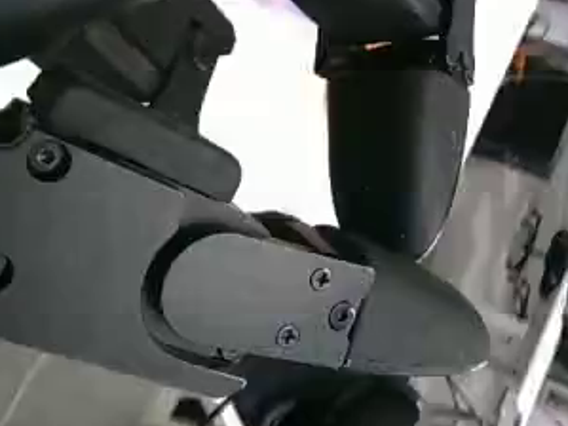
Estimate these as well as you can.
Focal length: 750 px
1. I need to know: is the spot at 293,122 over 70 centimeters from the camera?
no
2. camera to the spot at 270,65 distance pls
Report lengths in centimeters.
The camera is 37.5 centimeters from the spot at 270,65.
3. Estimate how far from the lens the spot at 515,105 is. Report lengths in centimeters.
Somewhere near 240.7 centimeters.
